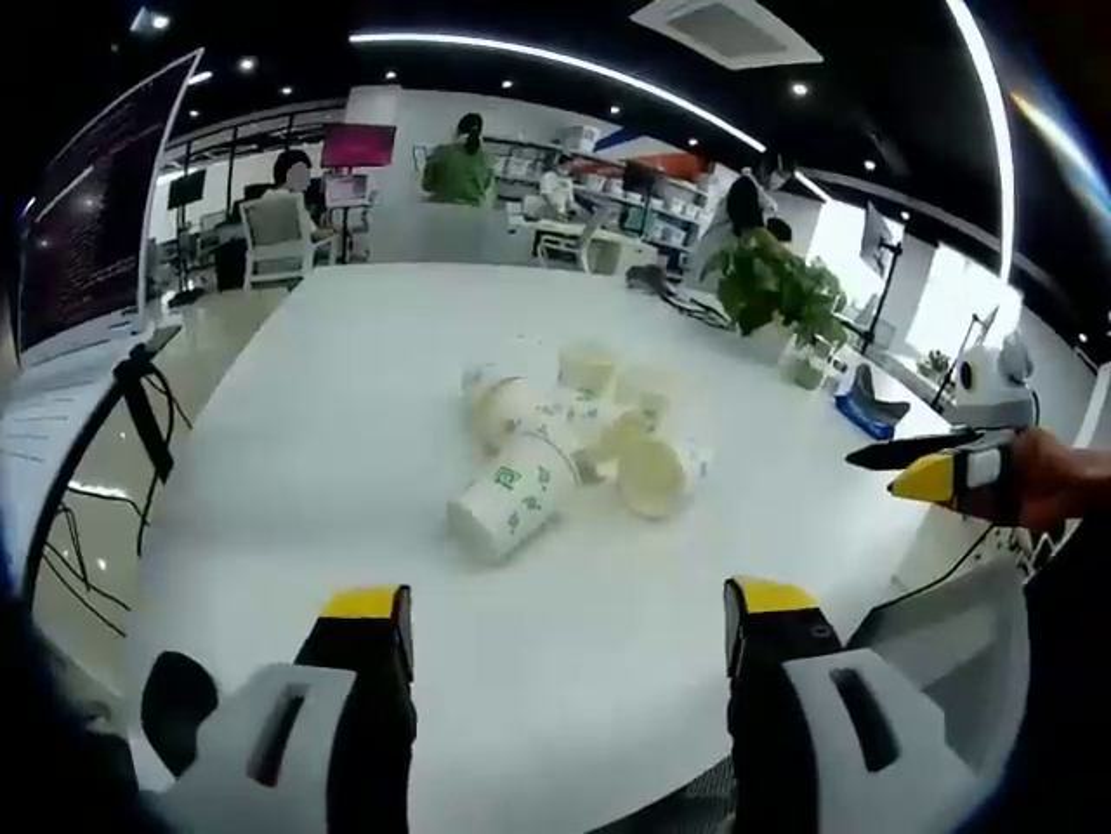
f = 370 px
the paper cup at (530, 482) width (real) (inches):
2
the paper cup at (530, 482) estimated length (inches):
4
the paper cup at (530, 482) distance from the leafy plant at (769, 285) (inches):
28
